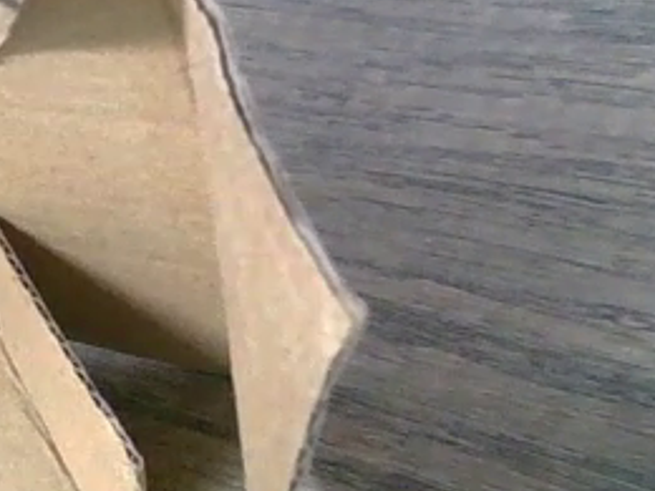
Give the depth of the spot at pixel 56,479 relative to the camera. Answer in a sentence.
The camera sees the spot at pixel 56,479 at a depth of 14.8 centimeters.
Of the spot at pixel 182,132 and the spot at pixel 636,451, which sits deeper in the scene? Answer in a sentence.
Of the pair the spot at pixel 182,132 and the spot at pixel 636,451, the one farther out is the spot at pixel 636,451.
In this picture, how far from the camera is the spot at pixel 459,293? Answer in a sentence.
In camera coordinates, the spot at pixel 459,293 has a depth of 14.5 centimeters.
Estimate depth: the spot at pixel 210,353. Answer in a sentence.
The range from the camera to the spot at pixel 210,353 is 14.2 centimeters.
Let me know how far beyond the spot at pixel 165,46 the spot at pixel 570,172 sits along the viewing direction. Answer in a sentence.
Along the optical axis, the spot at pixel 570,172 is offset behind the spot at pixel 165,46 by 5.7 centimeters.
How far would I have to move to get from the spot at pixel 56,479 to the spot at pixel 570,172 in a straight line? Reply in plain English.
Straight-line distance, the spot at pixel 56,479 to the spot at pixel 570,172: 8.9 centimeters.
